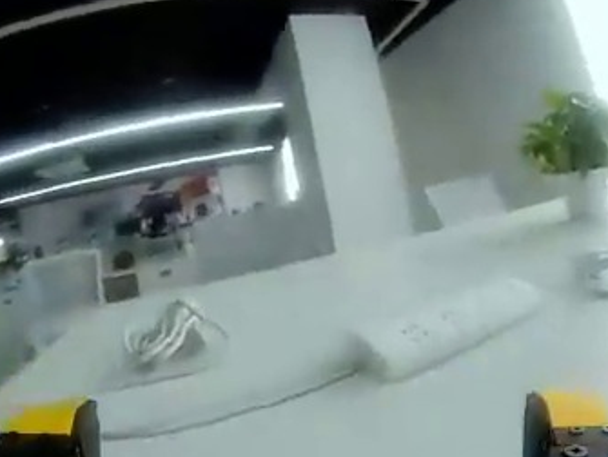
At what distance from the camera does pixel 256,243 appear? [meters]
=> 1.368m.
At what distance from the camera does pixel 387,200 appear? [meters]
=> 3.301m.
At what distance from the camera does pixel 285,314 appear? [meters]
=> 0.533m.
